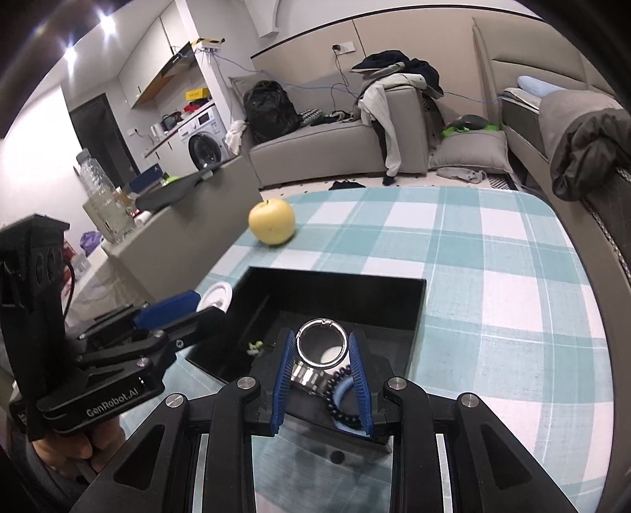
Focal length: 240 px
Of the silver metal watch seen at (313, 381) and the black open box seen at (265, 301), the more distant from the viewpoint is the black open box.
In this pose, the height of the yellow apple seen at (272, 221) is 3 inches.
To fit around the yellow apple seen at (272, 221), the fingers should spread 3 inches.
